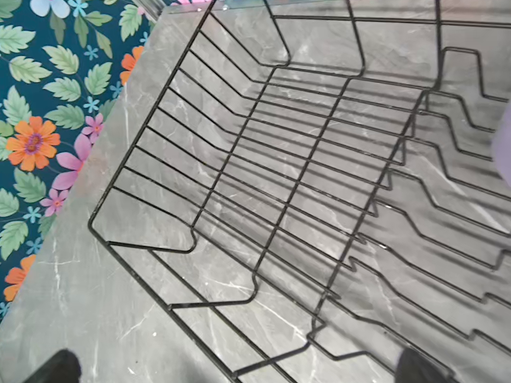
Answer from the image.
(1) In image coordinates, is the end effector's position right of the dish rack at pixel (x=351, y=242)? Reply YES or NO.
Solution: NO
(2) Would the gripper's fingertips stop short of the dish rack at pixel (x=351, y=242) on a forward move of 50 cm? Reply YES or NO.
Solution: NO
